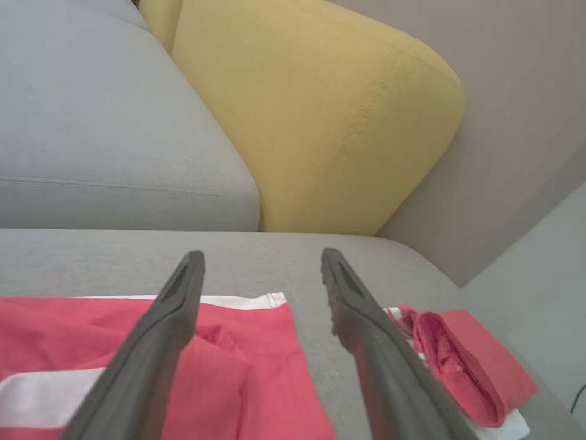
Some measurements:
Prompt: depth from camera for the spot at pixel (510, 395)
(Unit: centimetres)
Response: 33.1 centimeters

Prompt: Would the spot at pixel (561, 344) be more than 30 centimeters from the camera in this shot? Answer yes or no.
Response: Yes

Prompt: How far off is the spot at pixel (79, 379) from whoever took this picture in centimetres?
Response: 13.3 centimeters

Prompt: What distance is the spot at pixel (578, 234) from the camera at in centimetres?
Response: 71.7 centimeters

